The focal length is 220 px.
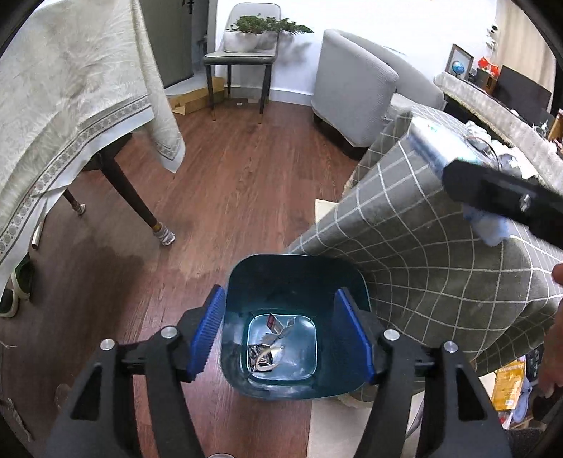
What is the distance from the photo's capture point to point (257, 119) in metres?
1.254

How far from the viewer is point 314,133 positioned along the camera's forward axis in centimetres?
122.2

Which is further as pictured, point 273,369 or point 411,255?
point 273,369

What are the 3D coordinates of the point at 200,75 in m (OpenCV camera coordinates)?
(-0.938, -1.794, 1.987)

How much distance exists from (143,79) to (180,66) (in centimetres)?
232.1

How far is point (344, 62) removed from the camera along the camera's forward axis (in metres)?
0.795

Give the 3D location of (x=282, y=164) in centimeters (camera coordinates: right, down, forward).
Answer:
(0.4, -29.7, 98.5)

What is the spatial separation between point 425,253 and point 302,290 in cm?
28.7

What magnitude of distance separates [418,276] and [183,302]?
1.877ft

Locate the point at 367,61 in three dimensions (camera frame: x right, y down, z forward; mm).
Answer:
(372, -719, 690)

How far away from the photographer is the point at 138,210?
505mm

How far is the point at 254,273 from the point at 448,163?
35.4cm

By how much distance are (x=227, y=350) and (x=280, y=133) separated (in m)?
1.141

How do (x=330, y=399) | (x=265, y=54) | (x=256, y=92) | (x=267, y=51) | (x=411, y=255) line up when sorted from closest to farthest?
(x=411, y=255) < (x=330, y=399) < (x=265, y=54) < (x=267, y=51) < (x=256, y=92)

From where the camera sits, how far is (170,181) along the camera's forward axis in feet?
2.765

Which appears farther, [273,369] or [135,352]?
[273,369]

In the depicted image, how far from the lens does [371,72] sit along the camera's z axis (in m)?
0.708

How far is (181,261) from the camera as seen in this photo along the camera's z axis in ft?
2.069

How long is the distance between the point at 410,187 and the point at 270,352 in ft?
1.568

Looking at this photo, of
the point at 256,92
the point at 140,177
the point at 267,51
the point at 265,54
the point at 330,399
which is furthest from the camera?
the point at 256,92

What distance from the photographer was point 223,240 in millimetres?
700

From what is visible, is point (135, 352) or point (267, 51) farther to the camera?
point (267, 51)

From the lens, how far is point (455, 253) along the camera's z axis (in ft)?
0.634
